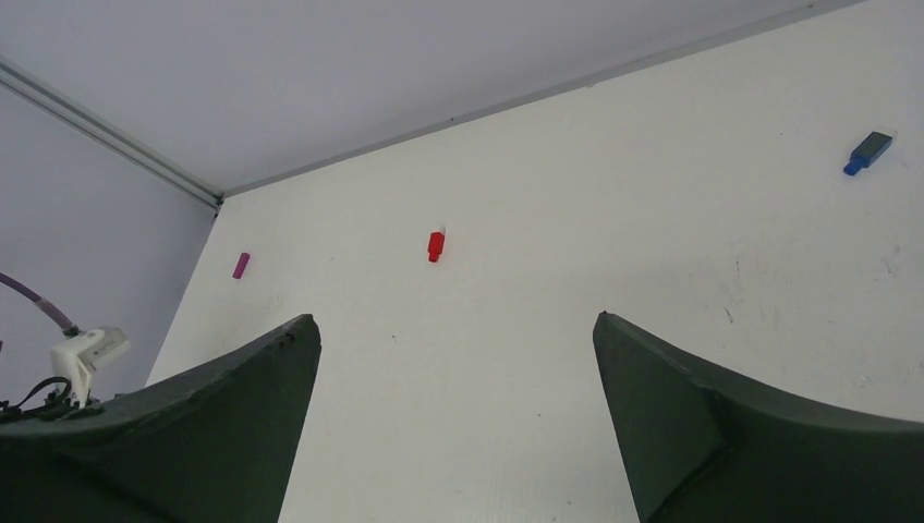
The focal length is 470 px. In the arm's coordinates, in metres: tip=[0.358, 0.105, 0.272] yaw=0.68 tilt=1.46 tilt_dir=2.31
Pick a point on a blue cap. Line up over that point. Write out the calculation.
Blue cap: pixel (868, 151)
Going straight down, the gripper lands at: (641, 453)
Offset right in the picture ≈ 0.204 m
Offset up in the picture ≈ 0.186 m
Picture right, in the arm's axes = (cos(yaw), sin(yaw)) = (cos(0.68), sin(0.68)) = (0.778, 0.629)
Picture up, in the arm's axes = (-sin(yaw), cos(yaw)) = (-0.629, 0.778)
Move = offset right × picture right + offset up × picture up = 0.204 × (0.778, 0.629) + 0.186 × (-0.629, 0.778) = (0.042, 0.273) m
New position = tip + move = (0.358, 0.105) + (0.042, 0.273) = (0.400, 0.378) m
Length of the move = √(0.042² + 0.273²) = 0.276 m
Lined up already (within 0.02 m)? 0.276 ≥ 0.02, so no
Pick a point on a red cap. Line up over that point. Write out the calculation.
Red cap: pixel (435, 245)
Going straight down, the gripper lands at: (641, 453)
Offset right in the picture ≈ -0.173 m
Offset up in the picture ≈ 0.233 m
Picture right, in the arm's axes = (cos(yaw), sin(yaw)) = (cos(0.68), sin(0.68)) = (0.778, 0.629)
Picture up, in the arm's axes = (-sin(yaw), cos(yaw)) = (-0.629, 0.778)
Move = offset right × picture right + offset up × picture up = -0.173 × (0.778, 0.629) + 0.233 × (-0.629, 0.778) = (-0.281, 0.072) m
New position = tip + move = (0.358, 0.105) + (-0.281, 0.072) = (0.077, 0.177) m
Length of the move = √((-0.281)² + 0.072²) = 0.290 m
Lined up already (within 0.02 m)? 0.290 ≥ 0.02, so no
